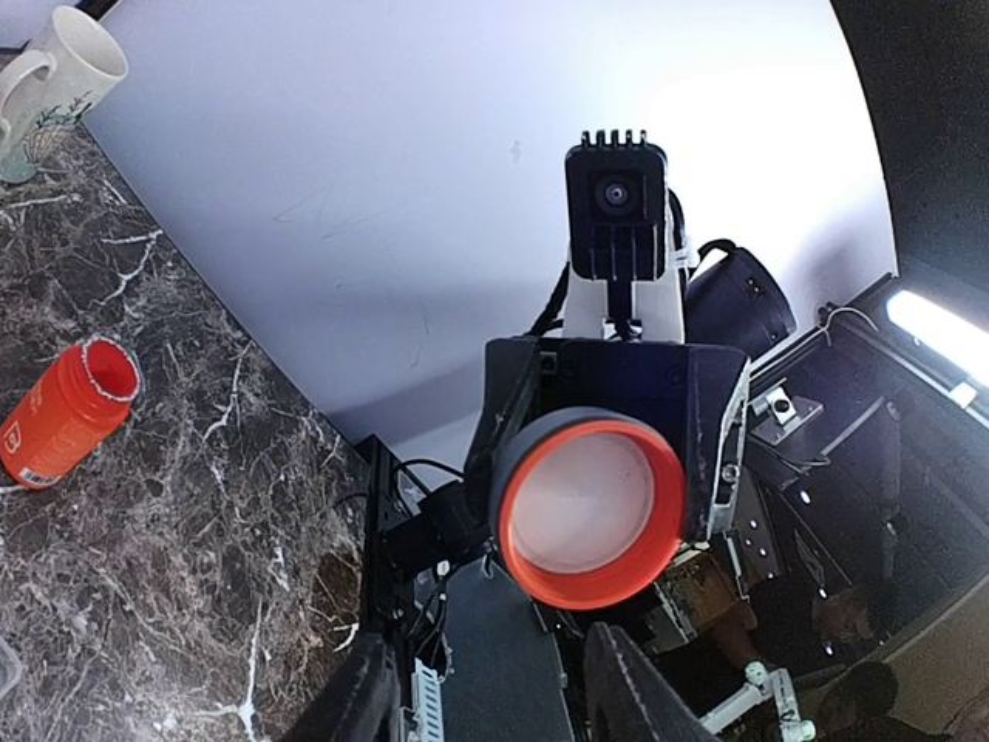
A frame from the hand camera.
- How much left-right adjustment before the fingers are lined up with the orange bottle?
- 0.207 m left
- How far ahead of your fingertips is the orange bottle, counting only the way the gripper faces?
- 0.132 m
